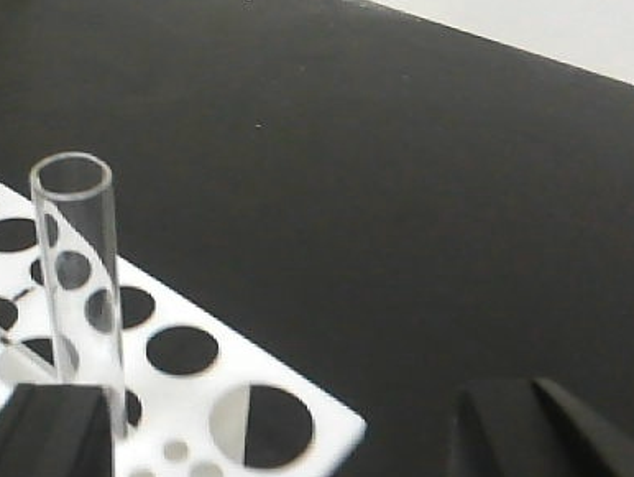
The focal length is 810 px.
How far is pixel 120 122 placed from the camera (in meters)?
0.555

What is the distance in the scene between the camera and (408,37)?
735mm

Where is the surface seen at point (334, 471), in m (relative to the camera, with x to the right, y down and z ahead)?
(0.007, 0.099, 0.348)

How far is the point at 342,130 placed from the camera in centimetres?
58.3

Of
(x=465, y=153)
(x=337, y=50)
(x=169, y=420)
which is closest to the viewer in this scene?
(x=169, y=420)

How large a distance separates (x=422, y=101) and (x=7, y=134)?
0.309 m

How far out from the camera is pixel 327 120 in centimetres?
59.3

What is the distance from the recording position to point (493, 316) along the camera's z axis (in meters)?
0.441

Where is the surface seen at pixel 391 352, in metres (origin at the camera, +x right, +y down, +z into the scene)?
(0.037, 0.057, 0.410)

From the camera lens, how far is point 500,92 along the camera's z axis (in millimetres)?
665

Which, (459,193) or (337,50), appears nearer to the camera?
(459,193)

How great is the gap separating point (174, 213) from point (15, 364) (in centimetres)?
23.3

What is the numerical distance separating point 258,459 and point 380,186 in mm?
232

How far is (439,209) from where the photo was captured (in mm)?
518

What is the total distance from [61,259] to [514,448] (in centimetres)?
12.3

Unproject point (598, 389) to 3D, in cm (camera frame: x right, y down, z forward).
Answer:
(13.8, 7.4, 40.9)

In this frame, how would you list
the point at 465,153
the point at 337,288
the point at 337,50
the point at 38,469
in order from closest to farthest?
the point at 38,469, the point at 337,288, the point at 465,153, the point at 337,50

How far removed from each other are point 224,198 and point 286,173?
5.2 centimetres

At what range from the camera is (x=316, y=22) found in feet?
2.423

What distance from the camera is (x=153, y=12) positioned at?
71.3 centimetres

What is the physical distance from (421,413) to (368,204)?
168 mm

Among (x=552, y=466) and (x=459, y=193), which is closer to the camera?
(x=552, y=466)

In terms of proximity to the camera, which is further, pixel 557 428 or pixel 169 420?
pixel 169 420
